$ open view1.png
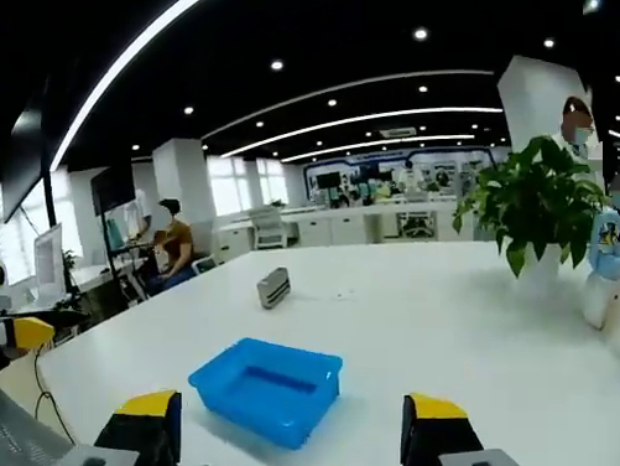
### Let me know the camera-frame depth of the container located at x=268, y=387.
31.0 centimeters.

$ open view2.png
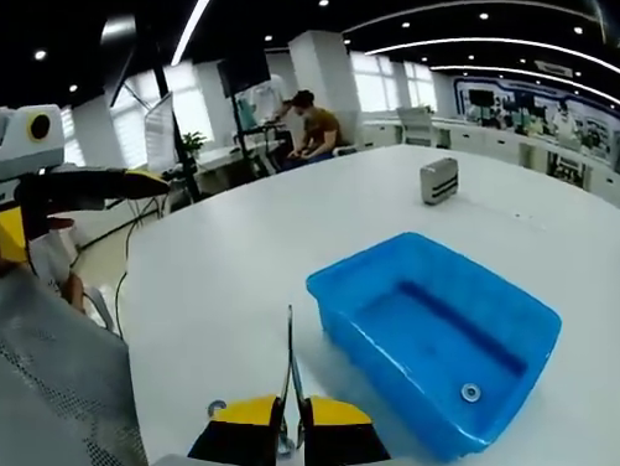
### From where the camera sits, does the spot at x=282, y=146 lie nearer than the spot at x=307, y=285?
No.

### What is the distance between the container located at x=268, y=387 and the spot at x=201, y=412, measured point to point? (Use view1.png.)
9.9 centimeters.

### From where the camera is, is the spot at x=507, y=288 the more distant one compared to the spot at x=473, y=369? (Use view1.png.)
Yes.

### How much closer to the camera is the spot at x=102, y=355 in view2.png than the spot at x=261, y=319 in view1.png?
36.4 centimeters.

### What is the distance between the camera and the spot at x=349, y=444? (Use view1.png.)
20.2 centimeters.

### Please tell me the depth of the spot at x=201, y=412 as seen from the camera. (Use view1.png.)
26.3 centimeters.

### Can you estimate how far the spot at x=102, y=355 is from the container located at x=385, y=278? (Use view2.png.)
28.6 centimeters.

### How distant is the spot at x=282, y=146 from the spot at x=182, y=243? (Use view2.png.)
210.4 centimeters.

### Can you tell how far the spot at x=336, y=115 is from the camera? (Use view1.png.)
477.1 centimeters.

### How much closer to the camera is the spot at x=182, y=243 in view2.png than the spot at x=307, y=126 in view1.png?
458.6 centimeters.

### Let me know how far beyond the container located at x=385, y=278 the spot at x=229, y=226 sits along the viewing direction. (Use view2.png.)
24.4 centimeters.

